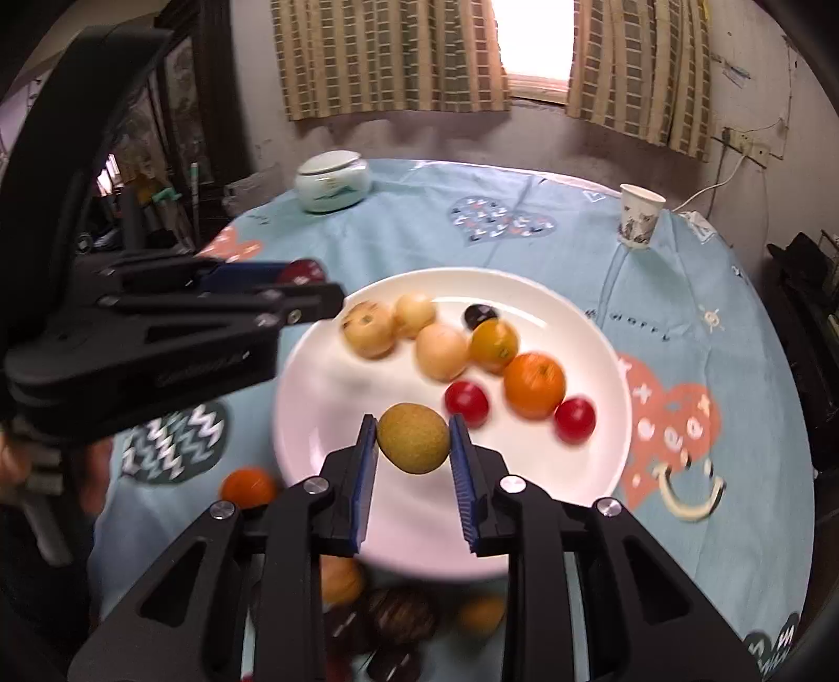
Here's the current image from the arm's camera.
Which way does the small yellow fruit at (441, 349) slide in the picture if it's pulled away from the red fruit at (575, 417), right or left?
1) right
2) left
2) left
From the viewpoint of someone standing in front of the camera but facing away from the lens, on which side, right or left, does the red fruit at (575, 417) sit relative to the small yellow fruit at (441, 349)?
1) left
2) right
2) right
